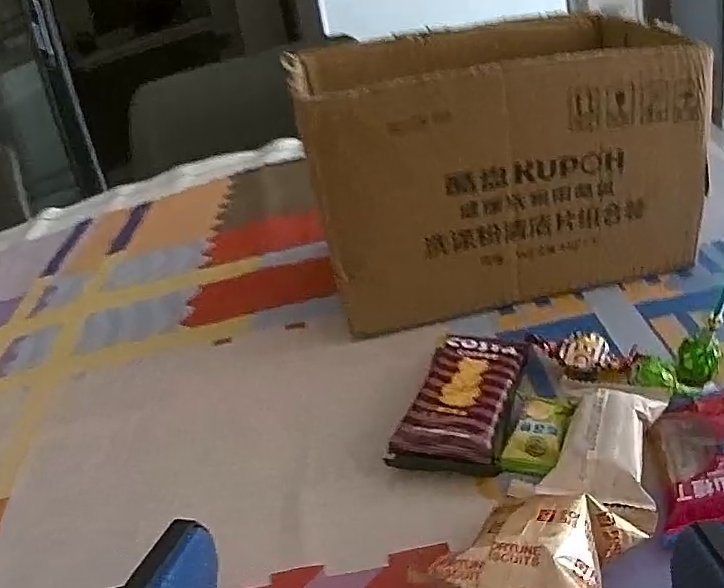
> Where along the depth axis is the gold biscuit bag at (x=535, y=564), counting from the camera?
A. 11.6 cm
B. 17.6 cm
B
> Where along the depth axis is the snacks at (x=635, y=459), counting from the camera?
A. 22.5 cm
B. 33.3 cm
A
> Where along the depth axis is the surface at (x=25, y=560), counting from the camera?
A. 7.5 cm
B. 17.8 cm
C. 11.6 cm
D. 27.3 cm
D
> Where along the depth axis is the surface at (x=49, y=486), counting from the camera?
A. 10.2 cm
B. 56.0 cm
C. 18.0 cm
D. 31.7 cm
D
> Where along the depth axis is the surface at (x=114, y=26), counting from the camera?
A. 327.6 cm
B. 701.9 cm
A
